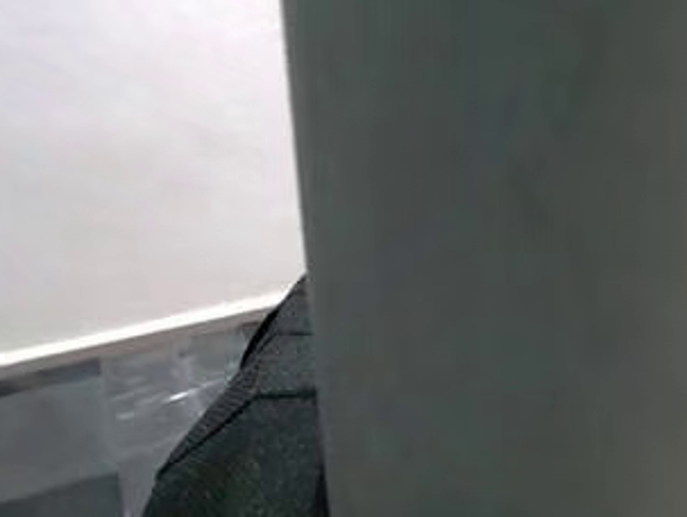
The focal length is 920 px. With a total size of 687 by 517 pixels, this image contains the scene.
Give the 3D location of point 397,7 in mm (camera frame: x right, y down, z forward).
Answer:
(3, -15, 54)

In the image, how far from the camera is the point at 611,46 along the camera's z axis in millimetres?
49

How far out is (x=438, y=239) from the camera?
57 millimetres

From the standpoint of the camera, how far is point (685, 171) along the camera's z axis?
49 millimetres

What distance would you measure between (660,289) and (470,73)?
0.055 ft

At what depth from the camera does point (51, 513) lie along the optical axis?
1.025 feet

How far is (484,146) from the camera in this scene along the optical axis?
0.174 feet

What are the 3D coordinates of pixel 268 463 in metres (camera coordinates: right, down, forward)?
(-0.005, 0.014, 0.069)

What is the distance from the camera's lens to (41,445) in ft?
1.106

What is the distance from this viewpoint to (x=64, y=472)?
0.326 metres

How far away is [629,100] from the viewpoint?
0.049m

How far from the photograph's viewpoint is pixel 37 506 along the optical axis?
0.314 m

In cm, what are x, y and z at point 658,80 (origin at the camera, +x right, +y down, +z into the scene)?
(1.7, -1.0, 4.8)
